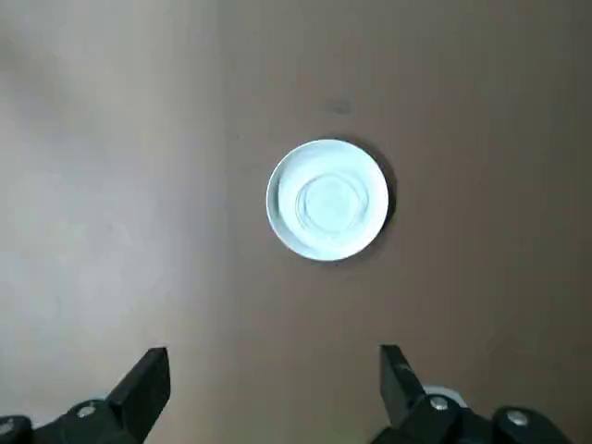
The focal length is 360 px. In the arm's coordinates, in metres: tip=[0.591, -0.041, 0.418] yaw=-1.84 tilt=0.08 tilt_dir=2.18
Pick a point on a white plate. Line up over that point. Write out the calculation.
White plate: at (327, 191)
Where the gripper would land: (306, 211)
Error right in the image ~ 0.032 m
Error up in the image ~ 0.031 m
Image right, in the arm's axes = (cos(yaw), sin(yaw)) = (cos(-1.84), sin(-1.84)) = (-0.266, -0.964)
Image up, in the arm's axes = (-sin(yaw), cos(yaw)) = (0.964, -0.266)
Move = error right * image right + error up * image up = 0.032 * (-0.266, -0.964) + 0.031 * (0.964, -0.266) = (0.021, -0.039) m
New position = tip + move = (0.591, -0.041) + (0.021, -0.039) = (0.612, -0.080) m
Distance to move = sqrt(0.021**2 + (-0.039)**2) = 0.044 m
Lined up to begin with (within 0.02 m)? 0.044 >= 0.02, so no
